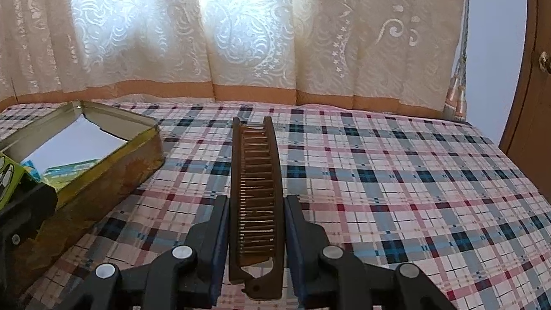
Operator: From this photo, how wide is the brown folding comb at pixel (x=254, y=183)?
Robot: The brown folding comb at pixel (x=254, y=183) is approximately 0.024 metres in width.
Operator: between the plaid cloth at pixel (x=398, y=183) and the tin at pixel (x=114, y=179) which is further from camera
Robot: Out of the plaid cloth at pixel (x=398, y=183) and the tin at pixel (x=114, y=179), the one further from the camera is the plaid cloth.
